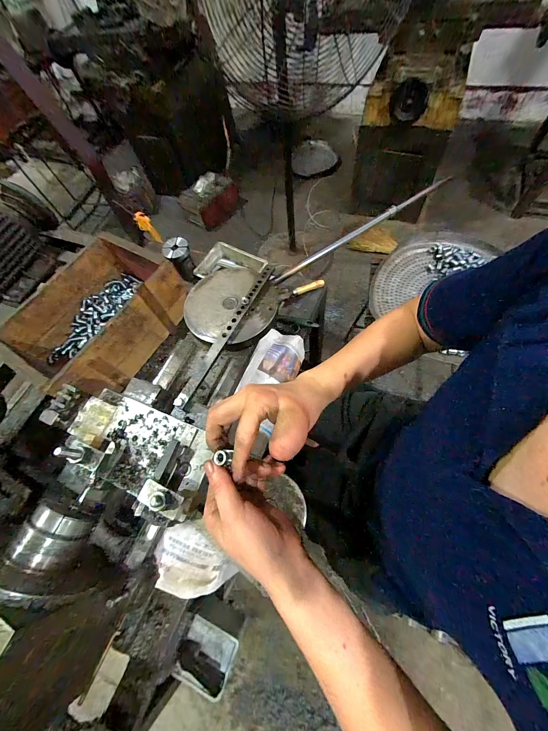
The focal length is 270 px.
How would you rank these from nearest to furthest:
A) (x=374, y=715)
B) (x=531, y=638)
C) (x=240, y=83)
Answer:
(x=531, y=638) → (x=374, y=715) → (x=240, y=83)

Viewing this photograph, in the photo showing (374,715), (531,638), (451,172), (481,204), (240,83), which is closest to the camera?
(531,638)

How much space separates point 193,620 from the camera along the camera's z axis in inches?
19.49

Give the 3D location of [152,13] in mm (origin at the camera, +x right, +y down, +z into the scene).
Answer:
(-587, -1701, 1327)

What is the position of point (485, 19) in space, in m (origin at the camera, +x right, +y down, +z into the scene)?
(0.815, -1.333, 1.058)

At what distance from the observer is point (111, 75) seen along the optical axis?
1583 mm

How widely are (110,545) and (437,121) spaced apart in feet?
6.620

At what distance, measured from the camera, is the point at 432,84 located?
1165 millimetres

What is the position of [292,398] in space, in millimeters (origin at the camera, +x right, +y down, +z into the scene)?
(18, 32, 269)

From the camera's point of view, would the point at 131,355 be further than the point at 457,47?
No

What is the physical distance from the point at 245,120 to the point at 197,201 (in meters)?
0.721

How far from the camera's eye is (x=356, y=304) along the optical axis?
1.537 meters

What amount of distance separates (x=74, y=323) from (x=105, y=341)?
0.216 m

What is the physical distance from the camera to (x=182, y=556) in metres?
0.485

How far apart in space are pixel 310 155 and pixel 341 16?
3.753 ft

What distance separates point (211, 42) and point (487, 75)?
5.534 ft

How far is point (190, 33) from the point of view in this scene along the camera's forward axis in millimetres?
1357

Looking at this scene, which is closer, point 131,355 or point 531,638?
point 531,638

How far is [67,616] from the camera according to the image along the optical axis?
32.6cm

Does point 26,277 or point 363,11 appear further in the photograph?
point 363,11

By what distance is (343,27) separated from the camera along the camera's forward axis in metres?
1.182

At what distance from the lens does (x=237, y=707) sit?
93.6 centimetres

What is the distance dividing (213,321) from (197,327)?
0.033 metres
